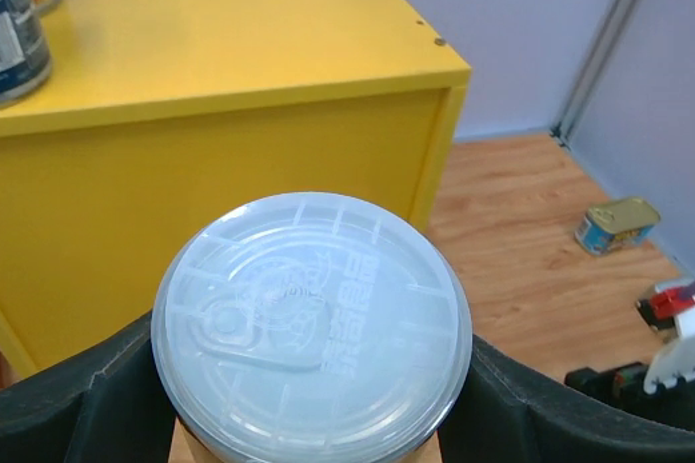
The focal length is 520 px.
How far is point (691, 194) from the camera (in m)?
0.74
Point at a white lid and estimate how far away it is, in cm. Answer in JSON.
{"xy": [312, 316], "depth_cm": 10.4}
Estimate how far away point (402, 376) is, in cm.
9.8
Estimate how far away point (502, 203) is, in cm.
78.0
